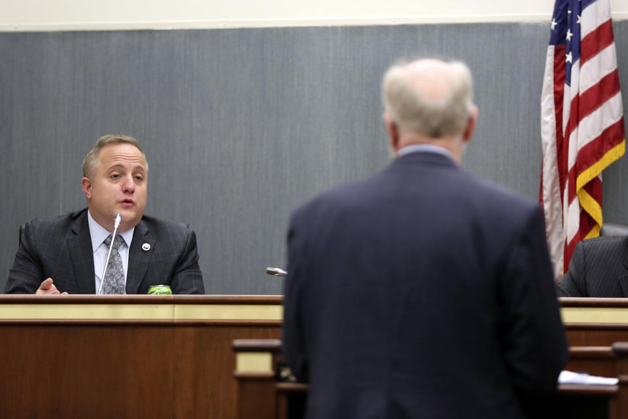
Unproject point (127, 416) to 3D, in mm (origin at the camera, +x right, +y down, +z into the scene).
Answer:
(-622, 689, 5418)

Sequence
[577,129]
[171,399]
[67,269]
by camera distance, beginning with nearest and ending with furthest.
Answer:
1. [171,399]
2. [67,269]
3. [577,129]

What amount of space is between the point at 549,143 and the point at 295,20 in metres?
1.96

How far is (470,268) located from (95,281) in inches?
170

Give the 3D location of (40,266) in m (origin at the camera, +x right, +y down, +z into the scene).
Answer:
(-1.20, 0.25, 7.12)

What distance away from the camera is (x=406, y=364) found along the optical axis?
296 centimetres

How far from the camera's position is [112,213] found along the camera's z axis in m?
7.25

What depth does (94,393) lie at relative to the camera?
17.9 ft

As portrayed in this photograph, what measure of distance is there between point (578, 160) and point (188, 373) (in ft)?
15.0

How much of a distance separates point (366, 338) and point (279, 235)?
762 cm

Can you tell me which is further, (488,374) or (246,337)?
(246,337)

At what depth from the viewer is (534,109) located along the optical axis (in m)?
10.3

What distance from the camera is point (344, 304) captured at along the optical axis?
305cm

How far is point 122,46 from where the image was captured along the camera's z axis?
1080cm

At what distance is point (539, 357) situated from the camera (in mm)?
2977

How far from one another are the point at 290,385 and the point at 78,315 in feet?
6.57

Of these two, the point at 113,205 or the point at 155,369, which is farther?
the point at 113,205

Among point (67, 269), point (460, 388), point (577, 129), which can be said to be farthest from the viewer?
point (577, 129)

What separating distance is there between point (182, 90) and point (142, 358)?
17.8 ft

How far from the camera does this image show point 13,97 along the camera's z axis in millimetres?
10891

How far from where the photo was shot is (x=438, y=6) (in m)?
10.5

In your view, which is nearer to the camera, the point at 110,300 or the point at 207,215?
the point at 110,300

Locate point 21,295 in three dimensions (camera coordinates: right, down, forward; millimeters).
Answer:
(-1008, 297, 5598)
